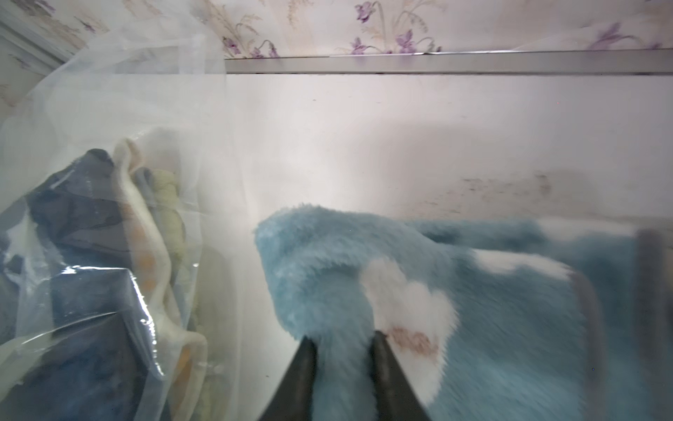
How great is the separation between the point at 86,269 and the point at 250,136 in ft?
0.593

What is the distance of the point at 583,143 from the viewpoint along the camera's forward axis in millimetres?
187

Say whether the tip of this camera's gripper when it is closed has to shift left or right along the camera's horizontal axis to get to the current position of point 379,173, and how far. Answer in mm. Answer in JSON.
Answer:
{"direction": "right", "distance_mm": 40}

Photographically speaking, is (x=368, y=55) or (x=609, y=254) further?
(x=368, y=55)

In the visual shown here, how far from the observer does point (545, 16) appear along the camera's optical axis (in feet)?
0.739

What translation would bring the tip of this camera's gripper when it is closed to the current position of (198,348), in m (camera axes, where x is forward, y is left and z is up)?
(0.094, 0.112, -0.053)

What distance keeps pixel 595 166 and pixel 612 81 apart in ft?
0.252

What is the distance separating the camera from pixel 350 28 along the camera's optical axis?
27.7 cm

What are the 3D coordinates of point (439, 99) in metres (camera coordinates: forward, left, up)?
(0.230, -0.099, 0.100)

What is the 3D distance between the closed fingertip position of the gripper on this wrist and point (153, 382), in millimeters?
151

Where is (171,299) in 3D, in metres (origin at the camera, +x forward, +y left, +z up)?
(0.194, 0.136, -0.069)

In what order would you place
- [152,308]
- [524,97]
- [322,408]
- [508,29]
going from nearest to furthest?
1. [322,408]
2. [152,308]
3. [524,97]
4. [508,29]

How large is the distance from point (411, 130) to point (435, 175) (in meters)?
0.049

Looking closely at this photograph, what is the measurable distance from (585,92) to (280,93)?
0.963 ft

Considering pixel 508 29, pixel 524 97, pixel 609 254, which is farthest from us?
pixel 508 29

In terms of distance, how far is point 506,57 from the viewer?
231 mm

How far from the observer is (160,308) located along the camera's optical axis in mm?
179

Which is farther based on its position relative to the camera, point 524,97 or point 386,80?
point 386,80

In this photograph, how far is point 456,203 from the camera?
19.8 cm

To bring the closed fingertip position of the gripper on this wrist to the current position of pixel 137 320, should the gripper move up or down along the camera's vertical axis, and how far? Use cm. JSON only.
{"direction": "down", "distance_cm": 2.4}

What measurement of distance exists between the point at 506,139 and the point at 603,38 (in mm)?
132

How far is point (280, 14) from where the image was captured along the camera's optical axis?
284 millimetres

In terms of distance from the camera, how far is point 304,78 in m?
0.284

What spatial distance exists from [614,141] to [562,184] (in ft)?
0.166

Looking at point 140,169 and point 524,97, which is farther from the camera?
point 140,169

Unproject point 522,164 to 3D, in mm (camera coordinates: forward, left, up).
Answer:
(194, -152, 35)

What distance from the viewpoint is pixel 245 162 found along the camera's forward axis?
26.7cm
